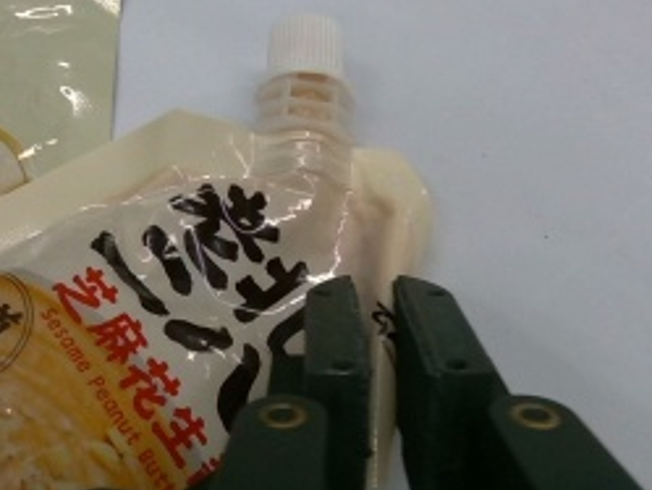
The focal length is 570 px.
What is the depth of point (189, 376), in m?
0.080
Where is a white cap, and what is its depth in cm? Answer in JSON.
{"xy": [307, 51], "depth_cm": 12.4}
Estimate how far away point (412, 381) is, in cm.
8.2
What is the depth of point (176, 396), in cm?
7.8
